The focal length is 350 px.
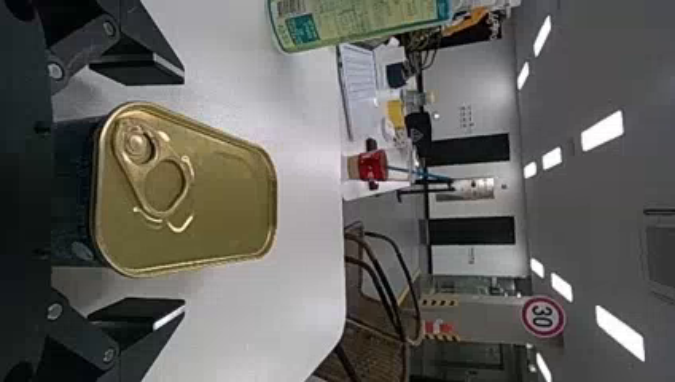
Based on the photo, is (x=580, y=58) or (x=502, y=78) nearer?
(x=580, y=58)

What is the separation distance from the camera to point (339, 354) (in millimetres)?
914

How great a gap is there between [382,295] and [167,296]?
1312mm

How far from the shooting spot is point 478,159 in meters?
8.302

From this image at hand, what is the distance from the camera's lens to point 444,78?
8.261 m

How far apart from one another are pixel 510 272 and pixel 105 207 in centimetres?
934.8

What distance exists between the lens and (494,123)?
8.000 metres

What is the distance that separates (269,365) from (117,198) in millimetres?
216

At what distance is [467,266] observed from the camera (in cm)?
854.7

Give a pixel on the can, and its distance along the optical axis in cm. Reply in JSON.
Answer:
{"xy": [226, 191], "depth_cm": 15.0}

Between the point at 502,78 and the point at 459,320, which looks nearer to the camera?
the point at 459,320

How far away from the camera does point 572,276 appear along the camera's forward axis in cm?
537.0

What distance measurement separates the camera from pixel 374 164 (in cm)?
80.9

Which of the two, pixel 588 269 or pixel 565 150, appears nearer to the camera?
pixel 588 269

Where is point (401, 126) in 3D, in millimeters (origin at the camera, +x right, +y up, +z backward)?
(253, 267, -1461)

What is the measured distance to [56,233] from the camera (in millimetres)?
100

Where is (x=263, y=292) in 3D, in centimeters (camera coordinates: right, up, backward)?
(-6.2, -8.0, -27.1)

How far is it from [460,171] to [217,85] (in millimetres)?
8763
